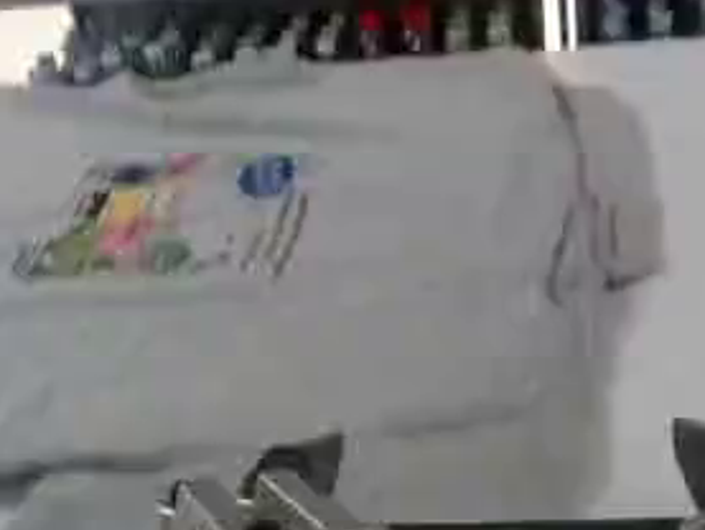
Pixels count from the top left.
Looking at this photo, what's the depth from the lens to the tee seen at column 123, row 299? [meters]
0.41 m
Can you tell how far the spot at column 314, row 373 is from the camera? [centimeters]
34 cm
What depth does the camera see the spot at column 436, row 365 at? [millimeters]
330 mm
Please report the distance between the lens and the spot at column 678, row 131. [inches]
18 in
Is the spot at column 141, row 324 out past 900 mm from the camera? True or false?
false
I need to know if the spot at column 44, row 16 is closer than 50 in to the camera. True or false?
false
